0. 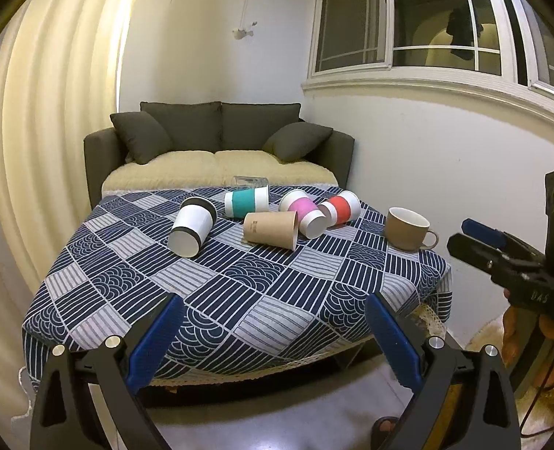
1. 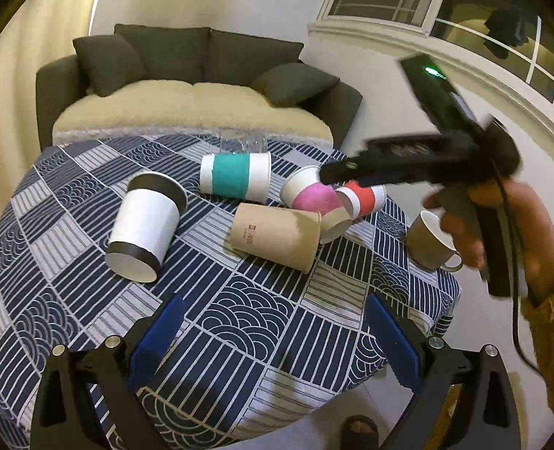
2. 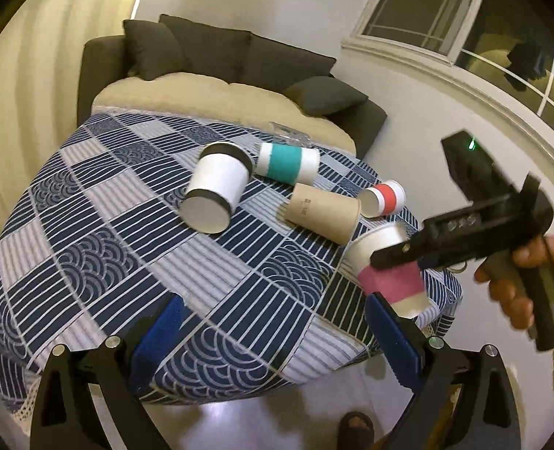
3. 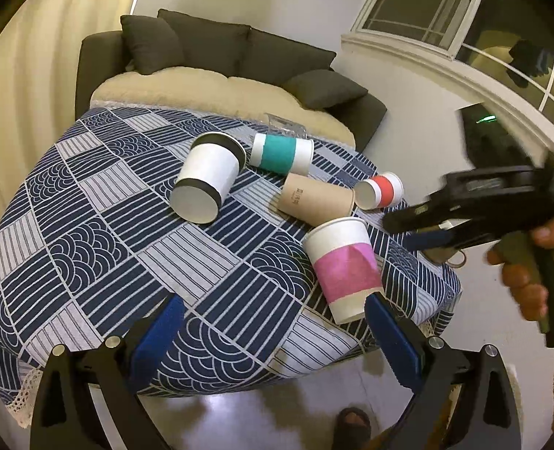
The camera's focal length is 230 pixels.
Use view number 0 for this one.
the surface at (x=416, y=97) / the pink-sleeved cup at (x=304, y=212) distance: 75.8 centimeters
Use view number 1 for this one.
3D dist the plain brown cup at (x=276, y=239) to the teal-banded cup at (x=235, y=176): 11.0 centimeters
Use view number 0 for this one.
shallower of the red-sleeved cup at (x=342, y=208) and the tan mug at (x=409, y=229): The tan mug
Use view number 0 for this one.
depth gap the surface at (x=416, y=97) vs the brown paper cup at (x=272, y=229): 31.3 centimeters
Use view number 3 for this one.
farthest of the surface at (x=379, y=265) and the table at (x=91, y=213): The surface at (x=379, y=265)
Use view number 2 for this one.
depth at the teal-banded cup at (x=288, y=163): 33.4 centimeters
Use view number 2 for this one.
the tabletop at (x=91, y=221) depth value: 18.4 centimeters
